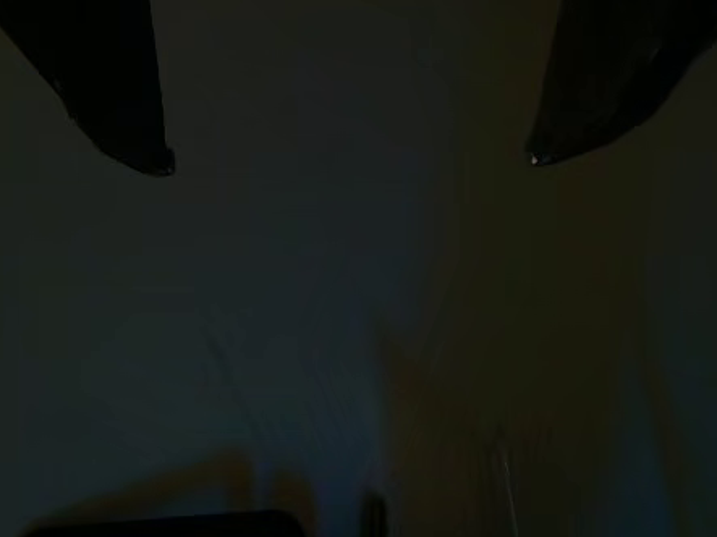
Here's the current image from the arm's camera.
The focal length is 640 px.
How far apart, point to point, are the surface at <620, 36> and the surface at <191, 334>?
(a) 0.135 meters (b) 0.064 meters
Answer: a
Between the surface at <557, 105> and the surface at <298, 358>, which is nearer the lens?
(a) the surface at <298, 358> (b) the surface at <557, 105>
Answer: b
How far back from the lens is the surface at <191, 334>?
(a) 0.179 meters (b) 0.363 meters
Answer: a
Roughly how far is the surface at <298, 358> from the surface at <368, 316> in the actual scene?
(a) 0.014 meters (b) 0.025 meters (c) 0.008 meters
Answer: b
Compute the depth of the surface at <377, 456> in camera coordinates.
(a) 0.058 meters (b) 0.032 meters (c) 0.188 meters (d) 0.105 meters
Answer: c
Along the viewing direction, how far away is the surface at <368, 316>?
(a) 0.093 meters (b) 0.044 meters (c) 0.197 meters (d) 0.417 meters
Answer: c
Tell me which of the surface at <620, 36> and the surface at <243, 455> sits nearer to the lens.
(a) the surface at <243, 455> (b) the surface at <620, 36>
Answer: b
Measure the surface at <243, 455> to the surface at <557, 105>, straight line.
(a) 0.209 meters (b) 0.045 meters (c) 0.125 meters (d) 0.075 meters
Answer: c
